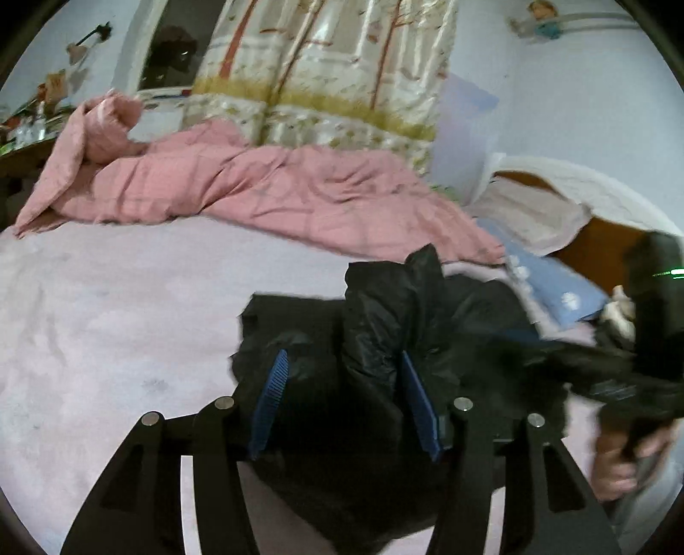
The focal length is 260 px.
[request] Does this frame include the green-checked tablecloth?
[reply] no
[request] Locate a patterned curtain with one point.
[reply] (334, 68)
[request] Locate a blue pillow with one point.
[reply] (552, 286)
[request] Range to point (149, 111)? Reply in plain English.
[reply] From the lens, point (149, 111) is about 81.5 centimetres away.
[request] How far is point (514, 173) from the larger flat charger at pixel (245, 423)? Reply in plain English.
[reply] I don't see a larger flat charger.
